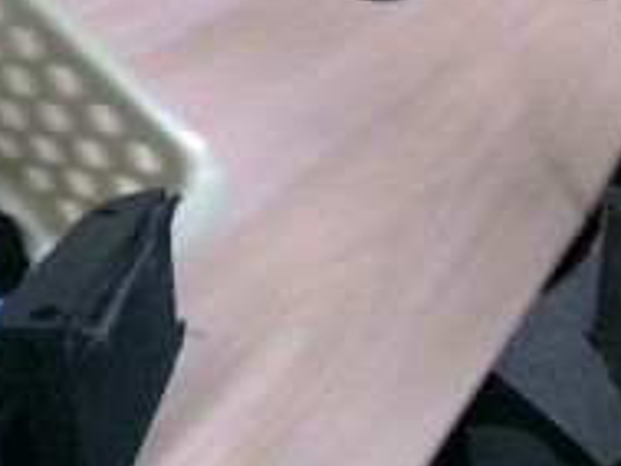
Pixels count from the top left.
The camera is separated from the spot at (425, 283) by 0.294 meters.
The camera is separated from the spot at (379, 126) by 0.328 meters.
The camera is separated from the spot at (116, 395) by 0.078 meters.
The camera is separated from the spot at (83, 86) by 0.188 meters.
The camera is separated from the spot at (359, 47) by 0.350 meters.
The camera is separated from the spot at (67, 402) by 0.069 meters.
